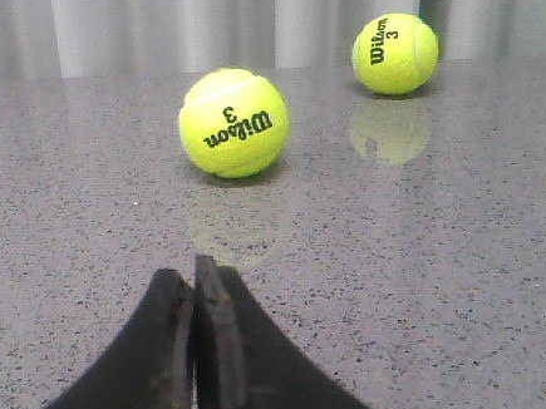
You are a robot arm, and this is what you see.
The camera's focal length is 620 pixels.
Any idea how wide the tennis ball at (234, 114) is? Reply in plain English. The tennis ball at (234, 114) is roughly 6.4 cm across.
